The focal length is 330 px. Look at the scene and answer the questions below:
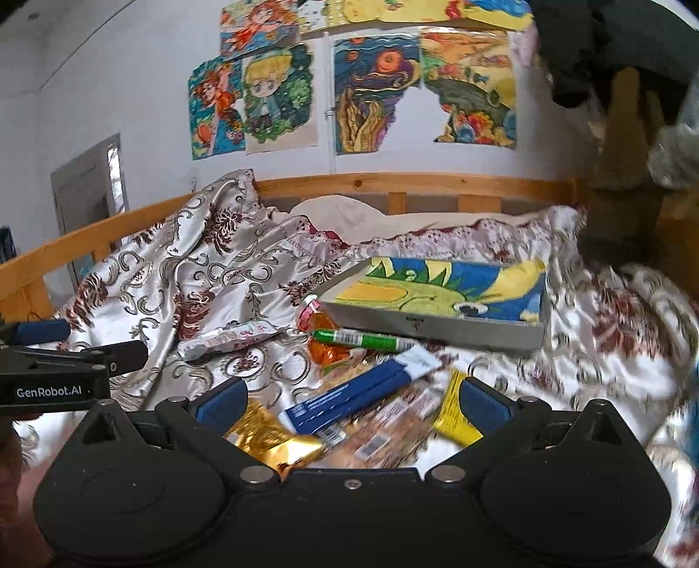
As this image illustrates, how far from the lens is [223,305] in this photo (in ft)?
1.673

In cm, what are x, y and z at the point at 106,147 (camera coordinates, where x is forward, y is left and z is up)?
(104.2, 113.0, 70.7)

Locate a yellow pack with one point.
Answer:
[455, 415]

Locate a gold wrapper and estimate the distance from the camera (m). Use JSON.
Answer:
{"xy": [280, 441], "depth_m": 0.269}

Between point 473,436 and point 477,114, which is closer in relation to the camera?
point 473,436

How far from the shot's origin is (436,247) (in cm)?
72.3

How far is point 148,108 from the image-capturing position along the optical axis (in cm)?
96.6

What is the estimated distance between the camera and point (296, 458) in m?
0.251

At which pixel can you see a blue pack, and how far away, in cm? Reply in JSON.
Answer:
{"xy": [350, 398], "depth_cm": 31.3}

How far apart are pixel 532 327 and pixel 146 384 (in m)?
0.463

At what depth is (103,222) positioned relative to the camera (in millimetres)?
542

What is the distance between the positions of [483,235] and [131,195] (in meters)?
1.405

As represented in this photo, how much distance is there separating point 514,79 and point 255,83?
78.6 cm

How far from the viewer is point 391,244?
2.500 ft

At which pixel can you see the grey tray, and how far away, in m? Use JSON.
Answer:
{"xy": [437, 326], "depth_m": 0.398}

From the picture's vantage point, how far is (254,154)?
0.952m

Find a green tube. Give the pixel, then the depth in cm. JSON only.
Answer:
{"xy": [363, 339], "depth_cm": 41.0}

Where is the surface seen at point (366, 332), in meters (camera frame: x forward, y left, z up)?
(0.461, -0.018, -0.043)

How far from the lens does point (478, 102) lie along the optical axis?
726 millimetres

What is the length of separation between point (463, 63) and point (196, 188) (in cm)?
99.0

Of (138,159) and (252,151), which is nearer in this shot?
(252,151)
